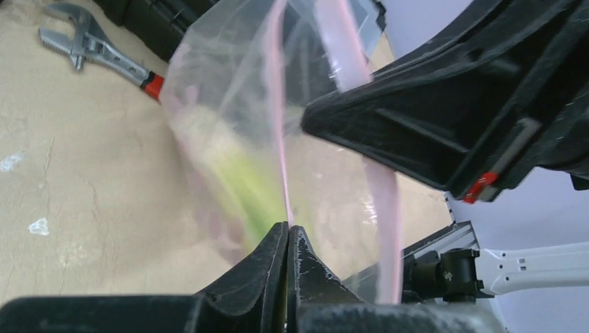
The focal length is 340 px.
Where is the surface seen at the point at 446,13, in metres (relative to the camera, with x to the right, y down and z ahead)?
(0.372, -0.375, 0.819)

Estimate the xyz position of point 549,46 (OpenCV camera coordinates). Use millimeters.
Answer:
(101, -47, 131)

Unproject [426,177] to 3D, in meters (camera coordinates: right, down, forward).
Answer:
(0.067, 0.006, 0.168)

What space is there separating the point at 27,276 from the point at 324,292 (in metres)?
0.37

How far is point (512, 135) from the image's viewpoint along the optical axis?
5.73 inches

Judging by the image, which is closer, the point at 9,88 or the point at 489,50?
the point at 489,50

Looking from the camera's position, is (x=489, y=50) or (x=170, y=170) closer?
(x=489, y=50)

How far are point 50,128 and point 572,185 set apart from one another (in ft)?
2.87

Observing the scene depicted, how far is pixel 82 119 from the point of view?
0.39 meters

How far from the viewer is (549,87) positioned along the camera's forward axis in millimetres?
144

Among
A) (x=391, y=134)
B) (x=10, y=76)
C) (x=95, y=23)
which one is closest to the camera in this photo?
(x=391, y=134)

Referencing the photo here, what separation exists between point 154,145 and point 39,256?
16.8 cm

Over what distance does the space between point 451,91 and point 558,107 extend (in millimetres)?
43

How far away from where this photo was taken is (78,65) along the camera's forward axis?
399 mm

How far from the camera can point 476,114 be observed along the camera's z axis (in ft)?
0.52

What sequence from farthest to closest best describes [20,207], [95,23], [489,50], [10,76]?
[95,23] → [10,76] → [20,207] → [489,50]

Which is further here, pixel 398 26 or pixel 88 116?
pixel 398 26

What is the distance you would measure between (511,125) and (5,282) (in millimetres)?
415

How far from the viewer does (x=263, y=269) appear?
0.09m

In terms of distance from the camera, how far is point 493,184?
6.30 inches

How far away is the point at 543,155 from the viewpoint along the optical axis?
0.15 m

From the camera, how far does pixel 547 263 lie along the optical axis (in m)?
0.44

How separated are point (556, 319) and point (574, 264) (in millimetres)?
431
